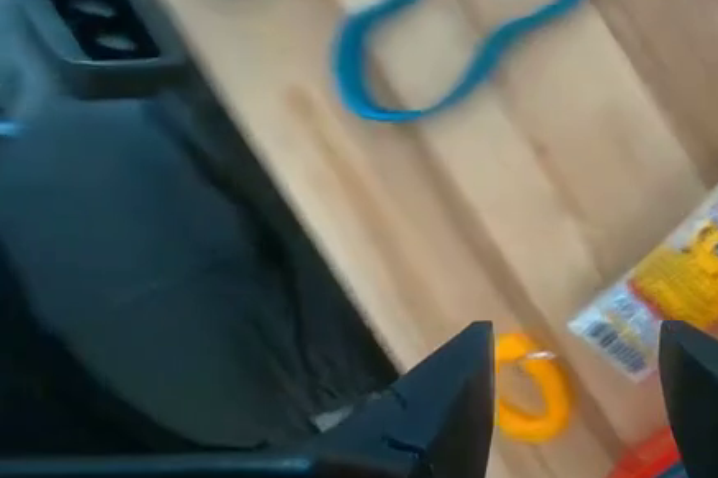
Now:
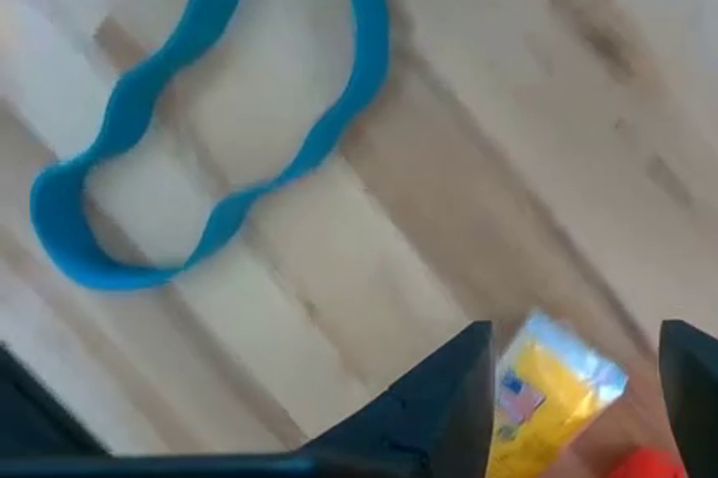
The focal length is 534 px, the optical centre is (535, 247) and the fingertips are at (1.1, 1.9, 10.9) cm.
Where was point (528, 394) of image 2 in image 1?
out of view
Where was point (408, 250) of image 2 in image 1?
[640, 90]
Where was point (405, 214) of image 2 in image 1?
[642, 55]
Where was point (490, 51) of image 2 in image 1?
out of view
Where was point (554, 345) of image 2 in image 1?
out of view
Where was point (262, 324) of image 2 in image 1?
[491, 162]
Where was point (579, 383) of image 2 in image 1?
out of view
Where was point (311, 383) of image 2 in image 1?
[525, 219]
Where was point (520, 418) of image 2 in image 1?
out of view
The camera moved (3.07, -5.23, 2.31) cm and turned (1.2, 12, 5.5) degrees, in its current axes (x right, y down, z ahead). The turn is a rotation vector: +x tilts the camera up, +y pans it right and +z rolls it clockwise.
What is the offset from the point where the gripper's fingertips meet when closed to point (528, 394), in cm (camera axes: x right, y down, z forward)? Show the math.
Same point in image 1: out of view, so can't triangulate
Depth by eye ≈ 14.7 cm
Right of the camera = (x − centre x) × depth ÷ focal length = (528 − 535) × 14.7 ÷ 534 = -0.2 cm
Down from the camera = (y − centre y) × depth ÷ focal length = (394 − 247) × 14.7 ÷ 534 = 4.0 cm
From the fingertips = (right, down, depth) − fingertips = (-0.2, 4.0, 14.7) − (1.1, 1.9, 10.9) = (-1.3, 2.1, 3.8) cm
Between the fingers? no
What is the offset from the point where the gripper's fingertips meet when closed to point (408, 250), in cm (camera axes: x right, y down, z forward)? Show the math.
Same point in image 1: (640, 90)
Lens distortion: small
With the camera's turn undone = (640, 90) rotated by (-1.2, -12, -5.5) degrees = (512, 101)
Disparity in y = 101 − 250 = -149 px
Pixels from centre = 101 − 247 = -146 px
Depth = (focal length × move down − pixels from centre × move ahead) ÷ disparity = (534 × (-5.23) − (-146) × 2.31) ÷ (-149) = (-2792.82 − (-337.26)) ÷ (-149) = -2455.56 ÷ (-149) = 16.5 cm
Right of the camera = (x − centre x) × depth ÷ focal length = (408 − 535) × 16.5 ÷ 534 = -3.9 cm
Down from the camera = (y − centre y) × depth ÷ focal length = (250 − 247) × 16.5 ÷ 534 = 0.1 cm
From the fingertips = (right, down, depth) − fingertips = (-3.9, 0.1, 16.5) − (1.1, 1.9, 10.9) = (-5.0, -1.8, 5.6) cm
Between the fingers? no
